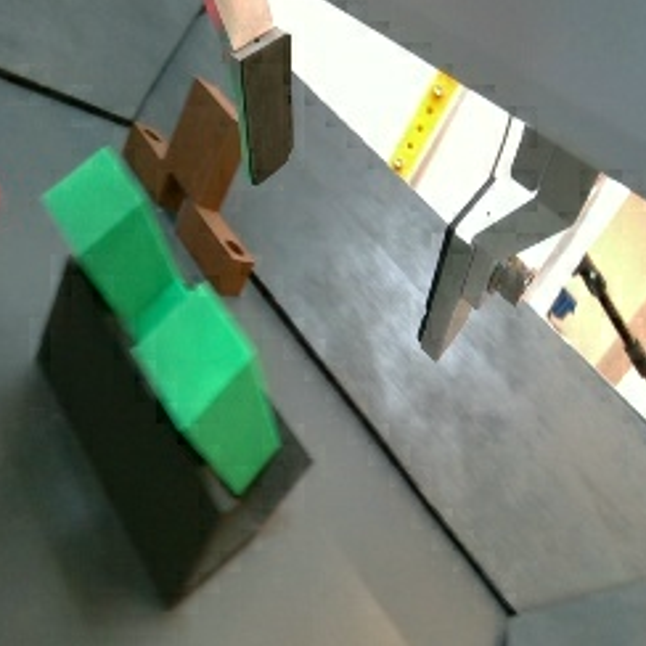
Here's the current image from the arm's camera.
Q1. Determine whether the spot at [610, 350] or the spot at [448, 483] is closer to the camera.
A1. The spot at [448, 483].

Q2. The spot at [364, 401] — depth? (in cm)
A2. 38.2 cm.

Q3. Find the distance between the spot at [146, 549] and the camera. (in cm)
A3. 17.4 cm.

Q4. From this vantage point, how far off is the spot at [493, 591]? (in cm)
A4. 33.6 cm.

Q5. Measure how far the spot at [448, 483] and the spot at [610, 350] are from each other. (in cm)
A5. 361.0 cm.

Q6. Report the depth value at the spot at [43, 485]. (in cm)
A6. 17.0 cm.

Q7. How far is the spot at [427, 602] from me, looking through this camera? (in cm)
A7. 27.7 cm.

